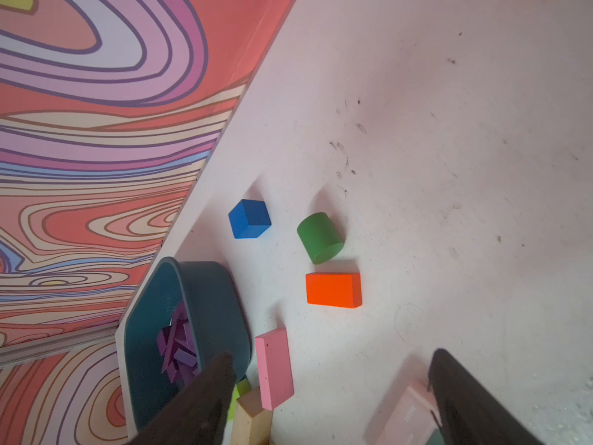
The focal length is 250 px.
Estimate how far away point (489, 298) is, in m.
0.15
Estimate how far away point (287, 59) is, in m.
0.27
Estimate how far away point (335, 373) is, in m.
0.22
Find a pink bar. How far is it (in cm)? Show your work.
Location: (270, 343)
Opposite edges: (258, 371), (290, 367)
Apparent span = √((290 - 258)² + (371 - 367)²) = 32 px
Real span ≈ 3.1 cm
Depth = focal length × real span / apparent span = 250 × 3.1 / 32 = 24.2 cm
